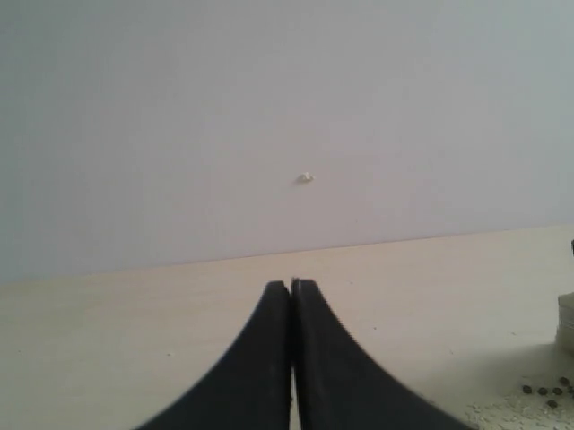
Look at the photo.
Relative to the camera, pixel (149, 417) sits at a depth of 0.409m.
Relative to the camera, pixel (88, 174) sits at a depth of 0.626m.
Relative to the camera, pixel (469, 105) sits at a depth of 0.679m.
